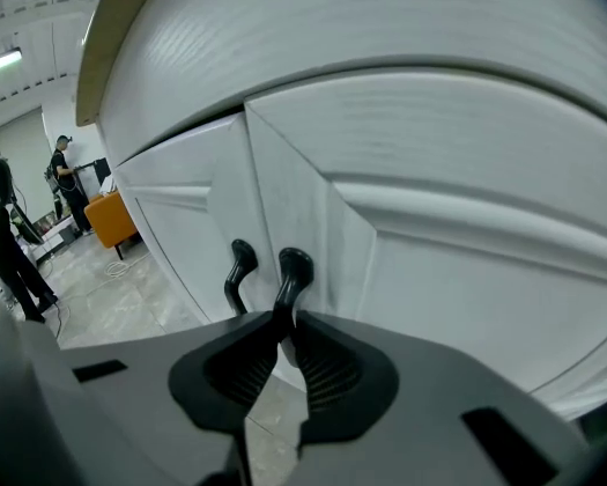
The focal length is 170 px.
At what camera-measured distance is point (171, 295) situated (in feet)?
2.577

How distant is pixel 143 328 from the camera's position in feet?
1.993

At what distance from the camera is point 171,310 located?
70.8cm

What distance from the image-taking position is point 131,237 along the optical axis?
1300 mm

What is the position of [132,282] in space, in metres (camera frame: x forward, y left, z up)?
(0.848, 1.129, -0.298)

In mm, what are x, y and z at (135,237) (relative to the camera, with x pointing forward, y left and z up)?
(1327, 1705, 18)

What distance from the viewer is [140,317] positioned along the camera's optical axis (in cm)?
65.0

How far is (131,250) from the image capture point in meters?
1.166

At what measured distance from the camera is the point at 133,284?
0.838 meters

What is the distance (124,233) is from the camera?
3.393 feet

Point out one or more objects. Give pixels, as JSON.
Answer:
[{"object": "orange seat", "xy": [115, 221]}]
